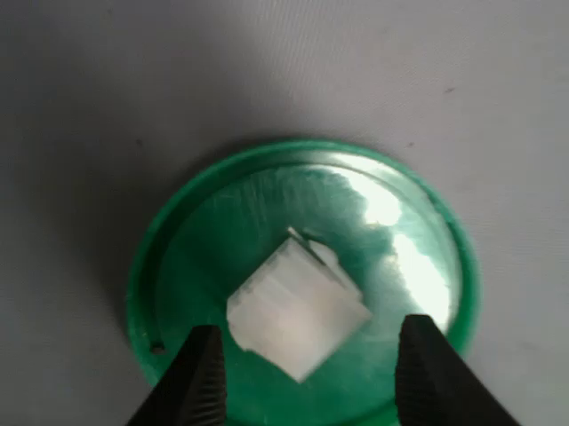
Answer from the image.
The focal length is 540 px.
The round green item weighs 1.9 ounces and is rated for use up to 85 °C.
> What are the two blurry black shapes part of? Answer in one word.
Gripper
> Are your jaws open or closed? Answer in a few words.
They are open.
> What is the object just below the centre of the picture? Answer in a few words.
a small white block-like piece
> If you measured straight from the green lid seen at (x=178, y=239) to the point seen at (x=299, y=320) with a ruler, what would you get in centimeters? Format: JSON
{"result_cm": 3.8}
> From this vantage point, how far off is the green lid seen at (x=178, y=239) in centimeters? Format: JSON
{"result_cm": 13.3}
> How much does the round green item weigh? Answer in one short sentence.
It weighs 1.9 ounces.
